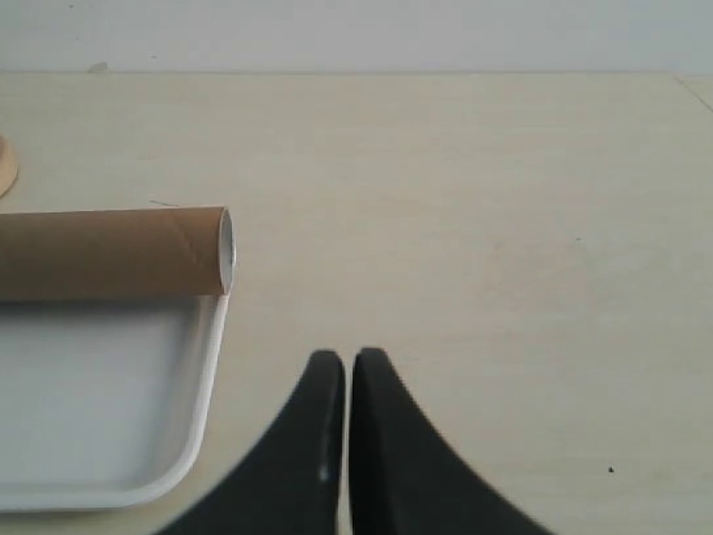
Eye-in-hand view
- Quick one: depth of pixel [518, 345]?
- 14.5 inches
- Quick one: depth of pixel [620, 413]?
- 13.1 inches
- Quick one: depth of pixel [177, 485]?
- 11.7 inches
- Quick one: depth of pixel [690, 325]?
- 15.1 inches
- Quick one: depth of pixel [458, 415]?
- 13.0 inches
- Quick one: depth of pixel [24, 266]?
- 13.6 inches
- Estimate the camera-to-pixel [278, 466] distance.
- 3.1 inches
